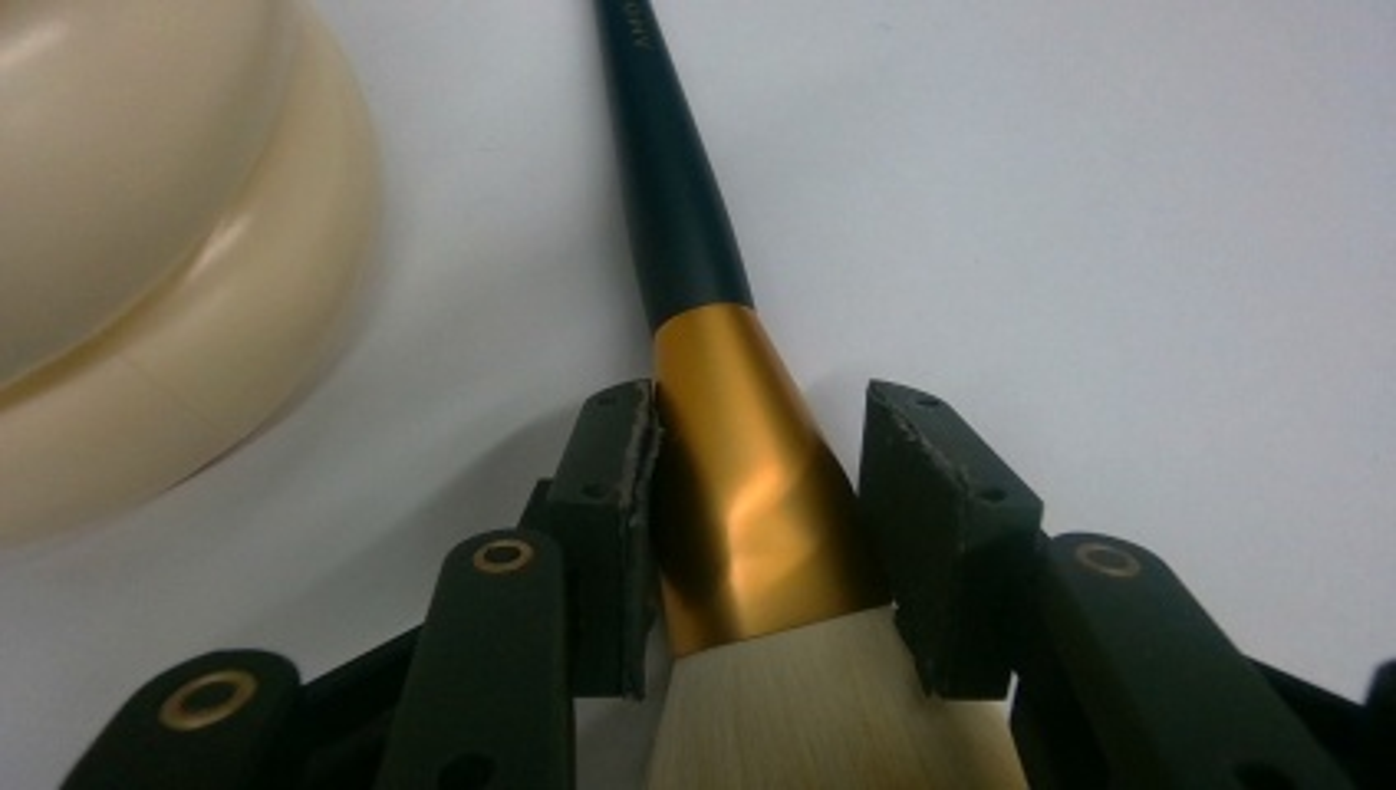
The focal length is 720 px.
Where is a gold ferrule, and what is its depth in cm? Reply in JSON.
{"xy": [768, 567], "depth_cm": 8.0}
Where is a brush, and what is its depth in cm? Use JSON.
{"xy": [798, 709], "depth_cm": 7.1}
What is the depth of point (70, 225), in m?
0.064
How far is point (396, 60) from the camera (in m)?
0.141
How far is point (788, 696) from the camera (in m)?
0.072
